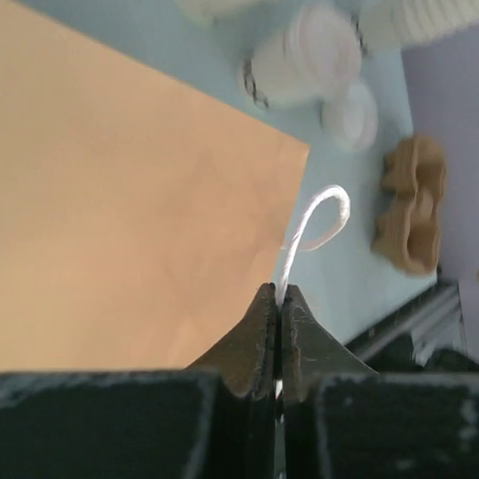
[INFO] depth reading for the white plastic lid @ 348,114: 583 mm
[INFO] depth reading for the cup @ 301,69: 409 mm
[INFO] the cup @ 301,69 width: 82 mm
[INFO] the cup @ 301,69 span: 136 mm
